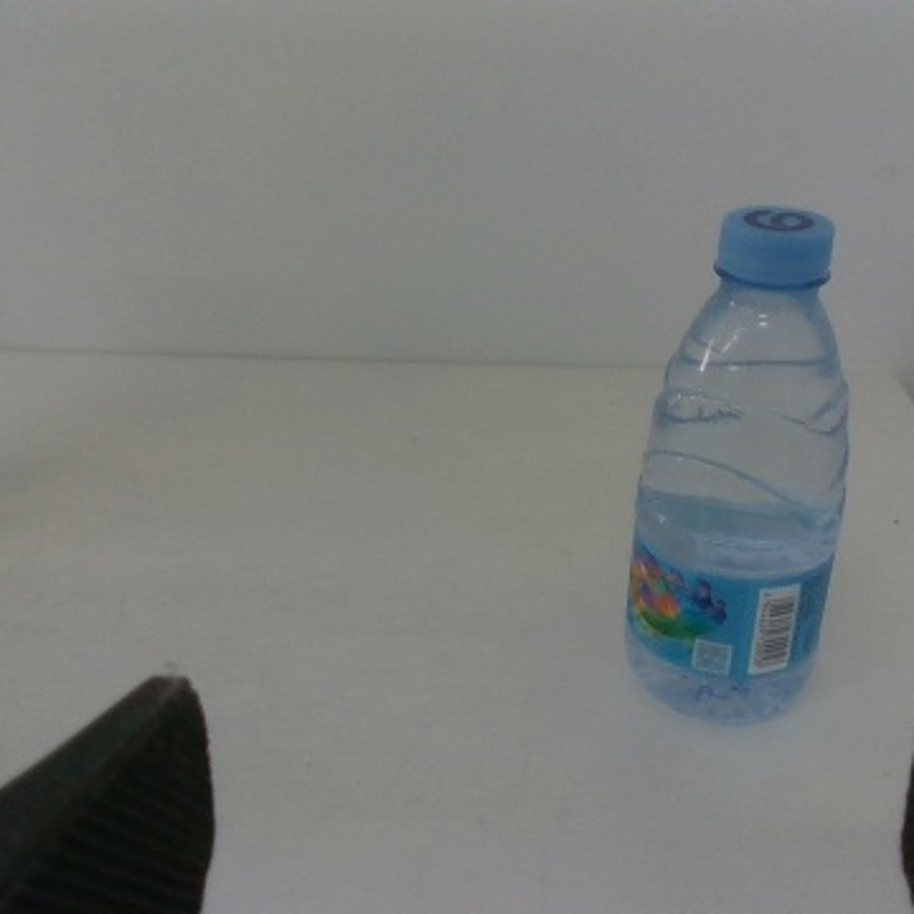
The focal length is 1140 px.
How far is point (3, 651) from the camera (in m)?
0.406
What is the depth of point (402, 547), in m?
0.472
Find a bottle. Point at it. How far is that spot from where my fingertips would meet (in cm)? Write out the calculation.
Where the fingertips would meet: pixel (555, 772), depth ≈ 11.9 cm
Bottle: pixel (740, 493), depth ≈ 33.9 cm
Ahead = object depth - fingertip depth = 33.9 - 11.9 = 22.0 cm
Right of the fingertips ≈ 6.8 cm
Down from the fingertips ≈ -2.3 cm
Total distance = √(ahead² + right² + down²) = √(22.0² + 6.8² + (-2.3)²) = 23.1 cm
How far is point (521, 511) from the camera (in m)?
0.501
